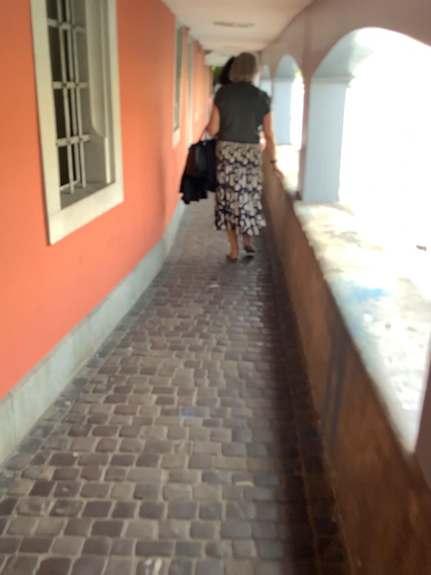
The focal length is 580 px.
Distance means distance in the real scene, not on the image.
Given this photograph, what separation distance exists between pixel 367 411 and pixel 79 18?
100 inches

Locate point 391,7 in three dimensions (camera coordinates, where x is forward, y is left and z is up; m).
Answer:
(1.82, -0.55, 0.88)

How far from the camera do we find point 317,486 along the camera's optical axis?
2239mm

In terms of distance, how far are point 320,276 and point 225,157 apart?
190cm

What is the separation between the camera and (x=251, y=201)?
4.62 meters

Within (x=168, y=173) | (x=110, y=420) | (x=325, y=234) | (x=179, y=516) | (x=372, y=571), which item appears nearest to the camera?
(x=372, y=571)

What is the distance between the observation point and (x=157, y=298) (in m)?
4.05

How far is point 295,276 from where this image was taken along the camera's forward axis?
10.8 ft

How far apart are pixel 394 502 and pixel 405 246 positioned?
1.93m

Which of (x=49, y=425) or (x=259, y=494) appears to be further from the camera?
(x=49, y=425)

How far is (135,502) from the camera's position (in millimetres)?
2127

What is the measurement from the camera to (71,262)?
287 cm

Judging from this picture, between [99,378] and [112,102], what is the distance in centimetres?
150

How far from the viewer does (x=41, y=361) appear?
2.59m

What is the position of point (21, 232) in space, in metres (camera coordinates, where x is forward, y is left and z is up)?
(2.33, 0.77, 0.22)

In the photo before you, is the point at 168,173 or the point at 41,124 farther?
the point at 168,173

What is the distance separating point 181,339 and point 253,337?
1.41 ft

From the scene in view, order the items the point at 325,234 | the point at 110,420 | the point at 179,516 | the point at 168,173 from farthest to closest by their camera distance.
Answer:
the point at 168,173
the point at 325,234
the point at 110,420
the point at 179,516

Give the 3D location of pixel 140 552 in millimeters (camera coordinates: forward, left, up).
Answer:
(1909, 244, -862)

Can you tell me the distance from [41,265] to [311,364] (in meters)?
1.39

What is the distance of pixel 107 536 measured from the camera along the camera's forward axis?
6.47 ft

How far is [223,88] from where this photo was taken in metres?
4.44

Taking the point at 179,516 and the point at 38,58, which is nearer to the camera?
the point at 179,516
